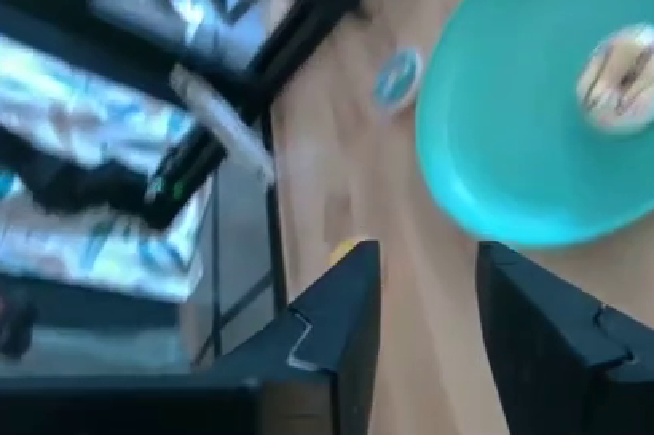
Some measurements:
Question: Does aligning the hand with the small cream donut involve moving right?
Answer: Yes.

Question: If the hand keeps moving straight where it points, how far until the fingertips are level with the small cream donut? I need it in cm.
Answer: 14.2 centimeters or so.

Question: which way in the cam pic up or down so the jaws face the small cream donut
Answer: Up, toward the small cream donut.

